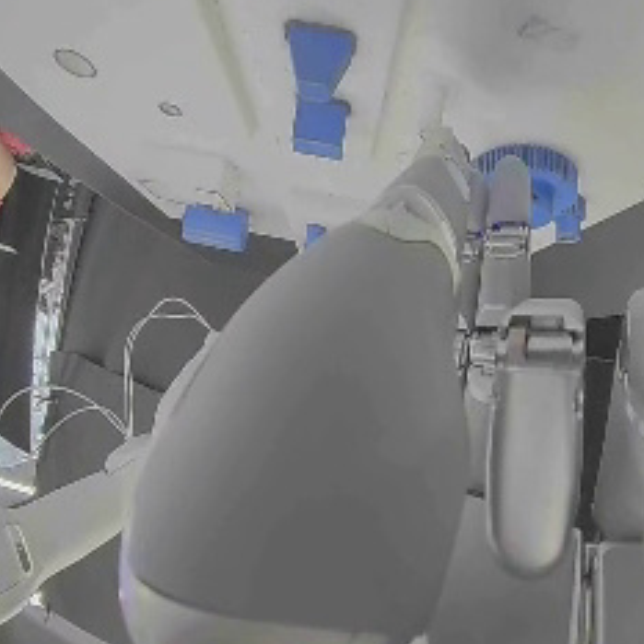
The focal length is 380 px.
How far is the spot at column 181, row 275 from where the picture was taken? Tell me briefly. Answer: Close to 1391 millimeters.
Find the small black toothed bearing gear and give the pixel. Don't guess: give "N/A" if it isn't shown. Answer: N/A
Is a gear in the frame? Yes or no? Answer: yes
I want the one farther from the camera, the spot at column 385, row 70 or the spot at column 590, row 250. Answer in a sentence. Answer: It would be the spot at column 590, row 250.
